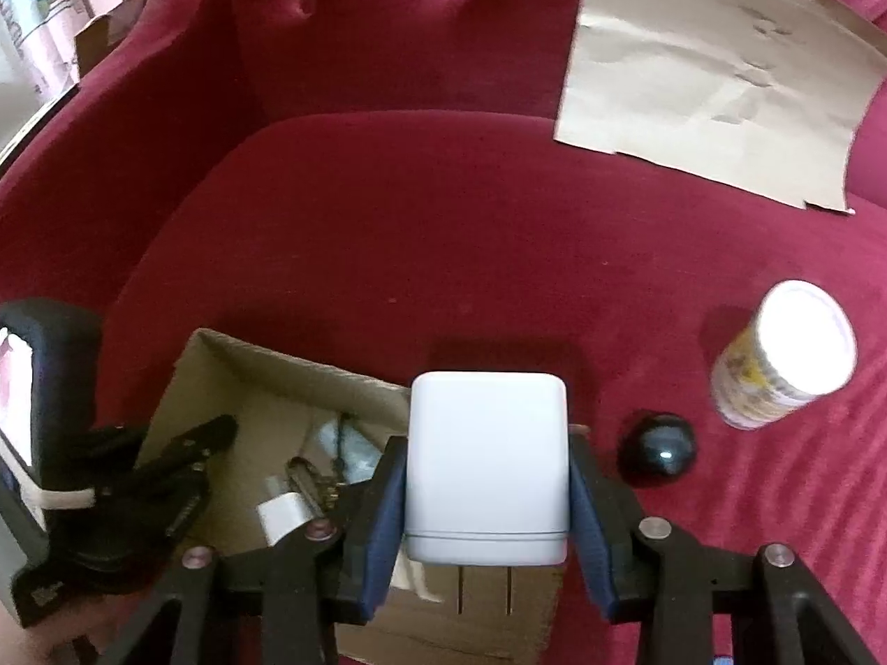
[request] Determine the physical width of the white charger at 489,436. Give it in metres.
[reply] 0.039 metres
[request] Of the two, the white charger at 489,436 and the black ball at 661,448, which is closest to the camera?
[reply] the white charger
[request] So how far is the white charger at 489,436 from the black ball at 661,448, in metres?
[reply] 0.125 metres
